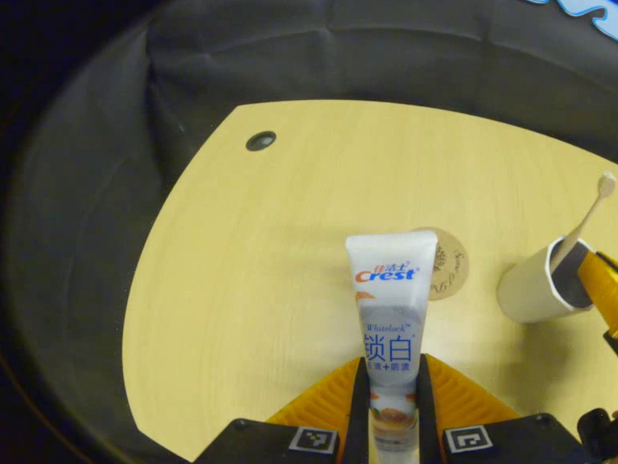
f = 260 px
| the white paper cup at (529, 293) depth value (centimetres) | 17.8 |
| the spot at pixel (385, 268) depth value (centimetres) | 10.8 |
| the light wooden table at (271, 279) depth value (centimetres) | 32.3 |
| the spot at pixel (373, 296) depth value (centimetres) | 10.8 |
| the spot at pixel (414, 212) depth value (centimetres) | 32.5 |
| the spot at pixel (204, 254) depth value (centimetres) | 36.6 |
